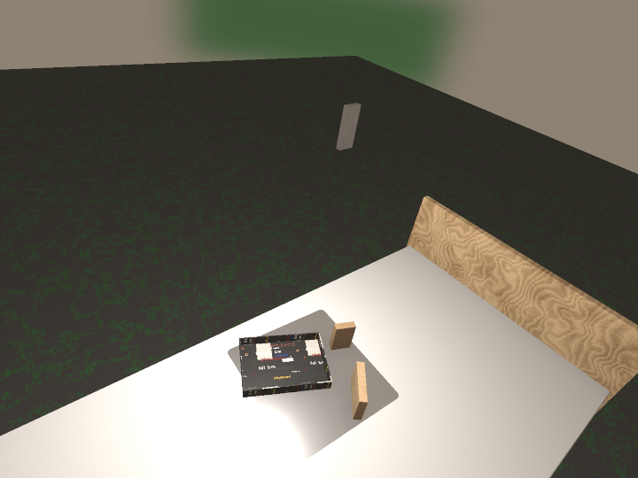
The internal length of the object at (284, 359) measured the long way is 7.6 inches.
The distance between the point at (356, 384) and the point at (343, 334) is 5.4 inches.
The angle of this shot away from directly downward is 54 degrees.
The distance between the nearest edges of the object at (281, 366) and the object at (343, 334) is 1.0 inches.
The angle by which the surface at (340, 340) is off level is 90 degrees.
